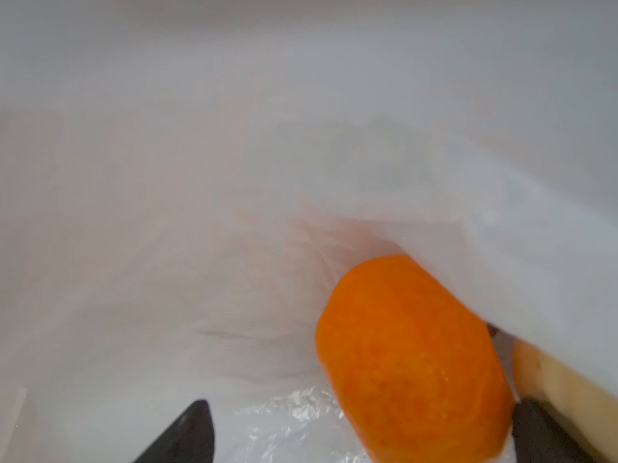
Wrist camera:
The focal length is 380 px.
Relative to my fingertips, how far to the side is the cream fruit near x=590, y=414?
1.8 in to the right

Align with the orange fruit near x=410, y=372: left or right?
Right

